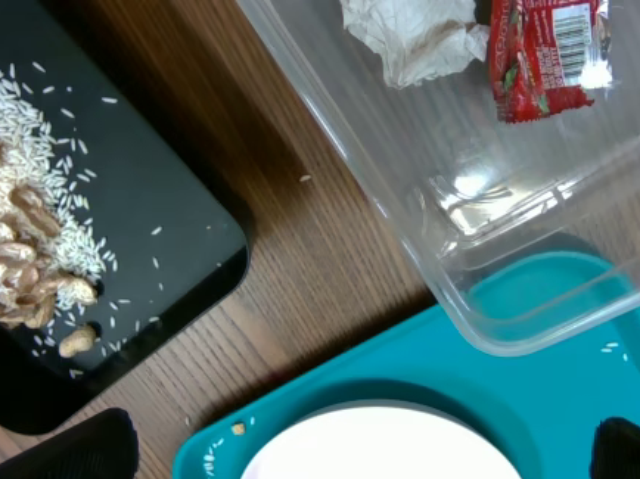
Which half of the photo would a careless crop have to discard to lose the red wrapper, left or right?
right

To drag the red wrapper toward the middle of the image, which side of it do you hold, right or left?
left

